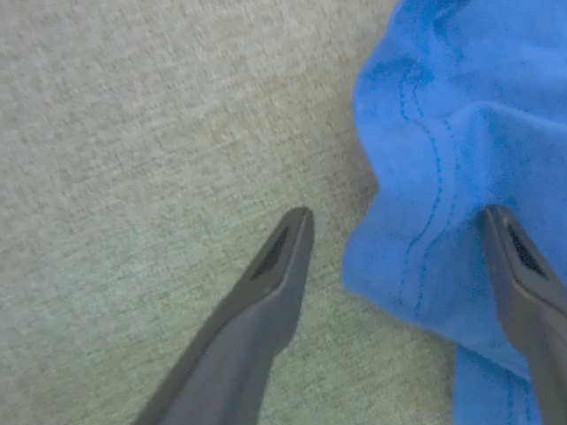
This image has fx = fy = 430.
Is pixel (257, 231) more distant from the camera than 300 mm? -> no
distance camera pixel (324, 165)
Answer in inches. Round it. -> about 5 in
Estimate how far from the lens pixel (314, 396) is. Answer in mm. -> about 124 mm
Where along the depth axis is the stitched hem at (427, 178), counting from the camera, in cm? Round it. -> about 10 cm
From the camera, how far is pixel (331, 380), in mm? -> about 123 mm
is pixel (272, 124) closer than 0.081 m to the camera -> no
